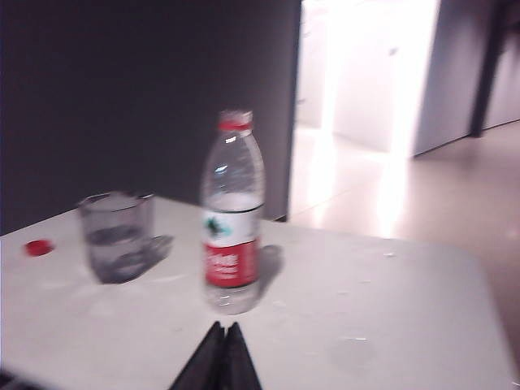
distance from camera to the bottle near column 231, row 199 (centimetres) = 38.1
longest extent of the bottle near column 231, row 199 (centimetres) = 23.0
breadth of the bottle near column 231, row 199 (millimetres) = 62
